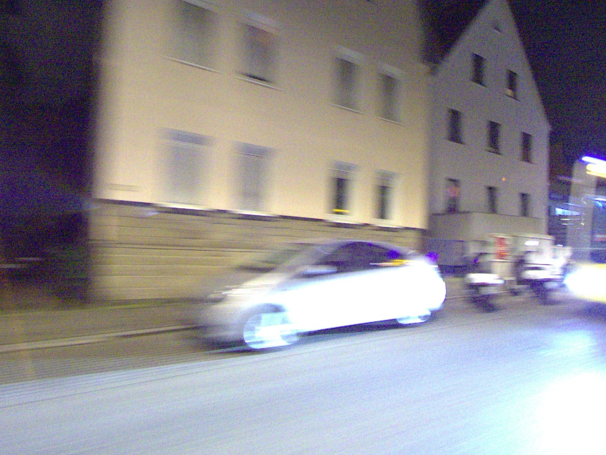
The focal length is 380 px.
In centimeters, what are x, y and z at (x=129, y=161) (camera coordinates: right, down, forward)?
(-352, -128, 759)

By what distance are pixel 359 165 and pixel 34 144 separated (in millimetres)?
19518

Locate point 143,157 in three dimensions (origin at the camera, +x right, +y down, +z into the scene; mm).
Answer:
(-3286, -1382, 7736)

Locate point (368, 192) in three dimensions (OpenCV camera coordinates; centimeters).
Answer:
(191, -97, 1108)

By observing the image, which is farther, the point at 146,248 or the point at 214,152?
the point at 214,152

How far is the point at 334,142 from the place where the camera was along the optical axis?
10450 mm

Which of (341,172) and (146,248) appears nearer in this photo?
(146,248)

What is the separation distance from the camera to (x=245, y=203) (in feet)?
30.4

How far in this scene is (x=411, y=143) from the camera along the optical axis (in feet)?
39.7

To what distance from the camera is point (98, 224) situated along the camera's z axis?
25.8 feet

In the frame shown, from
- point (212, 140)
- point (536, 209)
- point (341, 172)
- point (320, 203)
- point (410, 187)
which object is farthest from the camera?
point (536, 209)

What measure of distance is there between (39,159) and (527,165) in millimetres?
26878

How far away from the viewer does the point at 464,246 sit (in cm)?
1395

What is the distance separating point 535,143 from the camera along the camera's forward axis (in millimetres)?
21099

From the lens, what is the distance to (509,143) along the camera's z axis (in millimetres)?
19698

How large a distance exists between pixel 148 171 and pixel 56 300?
328cm

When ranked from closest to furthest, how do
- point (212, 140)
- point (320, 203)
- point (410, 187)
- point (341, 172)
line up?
point (212, 140) < point (320, 203) < point (341, 172) < point (410, 187)

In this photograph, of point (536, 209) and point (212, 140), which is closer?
point (212, 140)

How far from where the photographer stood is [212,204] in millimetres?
8520

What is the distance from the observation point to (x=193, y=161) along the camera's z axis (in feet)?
28.2

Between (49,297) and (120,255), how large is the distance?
2.02 metres

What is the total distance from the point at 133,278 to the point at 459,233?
12221 mm

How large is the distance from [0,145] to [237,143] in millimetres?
12125
